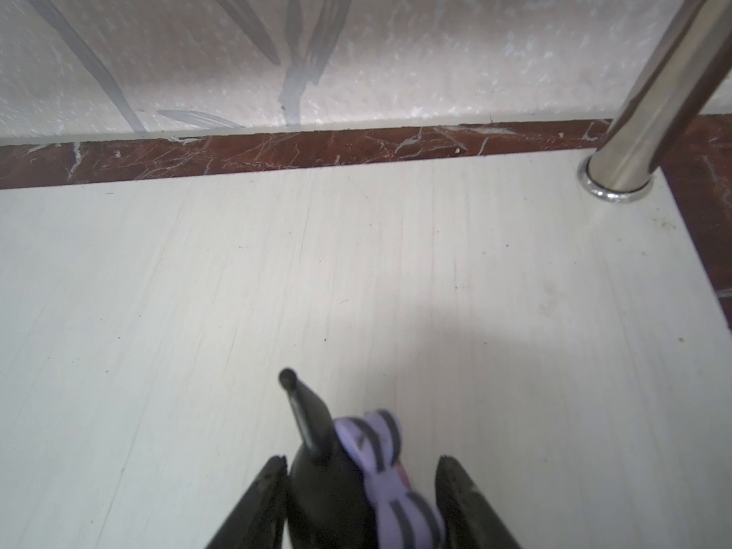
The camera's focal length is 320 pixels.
fingertips to the half-cropped black figurine near [361, 522] (millimetres)	27
required lateral move for the lilac bow	right
